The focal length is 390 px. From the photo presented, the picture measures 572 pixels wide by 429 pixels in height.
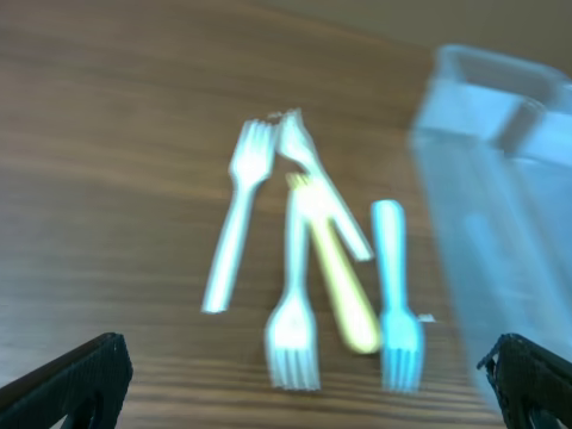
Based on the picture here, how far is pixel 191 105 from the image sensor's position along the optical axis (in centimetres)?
36.6

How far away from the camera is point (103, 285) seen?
235mm

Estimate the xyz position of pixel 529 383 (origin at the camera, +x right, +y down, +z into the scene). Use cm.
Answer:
(5.1, 3.5, 7.7)

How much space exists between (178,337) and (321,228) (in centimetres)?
12.7

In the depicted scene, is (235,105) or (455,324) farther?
(235,105)

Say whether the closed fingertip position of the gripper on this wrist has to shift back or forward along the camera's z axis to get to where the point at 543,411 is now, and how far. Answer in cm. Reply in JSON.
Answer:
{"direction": "back", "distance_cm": 2.0}

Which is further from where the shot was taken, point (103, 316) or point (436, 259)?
point (436, 259)

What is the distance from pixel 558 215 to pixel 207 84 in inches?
14.80

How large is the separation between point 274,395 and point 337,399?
3.6 centimetres

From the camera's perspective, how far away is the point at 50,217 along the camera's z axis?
259mm

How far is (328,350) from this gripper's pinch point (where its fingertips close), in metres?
0.149

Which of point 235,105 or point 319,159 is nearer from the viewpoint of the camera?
point 319,159

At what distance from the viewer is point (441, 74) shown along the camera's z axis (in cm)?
33.6

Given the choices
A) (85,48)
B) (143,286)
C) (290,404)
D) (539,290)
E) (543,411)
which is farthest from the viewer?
(85,48)

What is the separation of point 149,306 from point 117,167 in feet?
0.394

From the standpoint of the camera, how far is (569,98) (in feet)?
1.229

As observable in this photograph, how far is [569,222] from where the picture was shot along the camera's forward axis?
1.191 feet

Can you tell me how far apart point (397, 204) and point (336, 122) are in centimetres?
11.6

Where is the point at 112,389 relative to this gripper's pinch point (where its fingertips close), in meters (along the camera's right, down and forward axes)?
(-0.046, 0.007, -0.003)

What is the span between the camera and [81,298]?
228mm

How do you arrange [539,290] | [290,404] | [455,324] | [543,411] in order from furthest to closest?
1. [539,290]
2. [455,324]
3. [290,404]
4. [543,411]

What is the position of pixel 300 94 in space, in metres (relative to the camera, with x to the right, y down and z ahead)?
(0.017, -0.129, 0.417)

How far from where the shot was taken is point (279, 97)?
15.96 inches

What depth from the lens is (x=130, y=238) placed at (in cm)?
26.0

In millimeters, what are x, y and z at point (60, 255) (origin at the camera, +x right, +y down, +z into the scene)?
(-136, 25, 243)

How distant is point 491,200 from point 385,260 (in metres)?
0.085

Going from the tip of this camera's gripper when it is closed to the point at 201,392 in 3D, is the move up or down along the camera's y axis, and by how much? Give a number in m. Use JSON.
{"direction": "down", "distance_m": 0.060}
